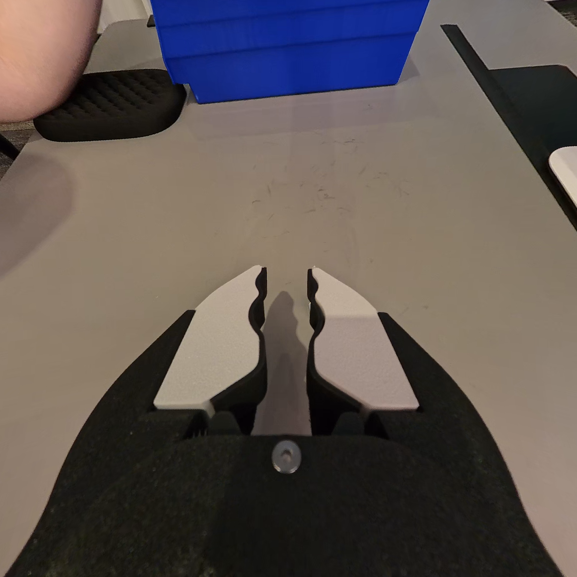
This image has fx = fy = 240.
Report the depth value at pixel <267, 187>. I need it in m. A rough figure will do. Its depth is about 0.25 m.
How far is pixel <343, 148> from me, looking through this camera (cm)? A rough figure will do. 27 cm or so.
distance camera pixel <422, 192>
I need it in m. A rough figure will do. The depth is 0.24 m.
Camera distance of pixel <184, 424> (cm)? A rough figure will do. 6 cm or so.
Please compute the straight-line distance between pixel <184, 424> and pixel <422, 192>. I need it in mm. Roughly 267 mm in a straight line.
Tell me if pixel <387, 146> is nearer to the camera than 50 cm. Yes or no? yes
